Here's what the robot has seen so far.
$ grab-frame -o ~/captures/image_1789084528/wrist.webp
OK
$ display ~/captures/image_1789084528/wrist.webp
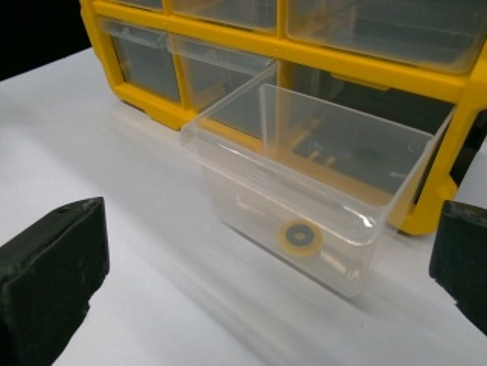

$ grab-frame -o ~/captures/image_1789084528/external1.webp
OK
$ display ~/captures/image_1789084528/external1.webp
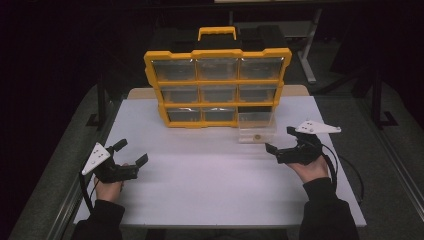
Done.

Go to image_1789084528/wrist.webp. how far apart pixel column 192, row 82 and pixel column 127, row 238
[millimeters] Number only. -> 164
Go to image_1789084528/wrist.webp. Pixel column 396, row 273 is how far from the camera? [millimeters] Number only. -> 226
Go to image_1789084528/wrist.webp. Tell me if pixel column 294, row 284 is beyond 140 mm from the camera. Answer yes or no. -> Yes
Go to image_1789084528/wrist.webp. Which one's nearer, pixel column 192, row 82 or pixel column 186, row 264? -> pixel column 186, row 264
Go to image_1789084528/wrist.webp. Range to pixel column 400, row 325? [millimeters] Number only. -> 199
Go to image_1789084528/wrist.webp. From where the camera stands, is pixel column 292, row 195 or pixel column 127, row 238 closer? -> pixel column 292, row 195
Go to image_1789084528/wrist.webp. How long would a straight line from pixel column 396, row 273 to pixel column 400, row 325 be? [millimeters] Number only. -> 37
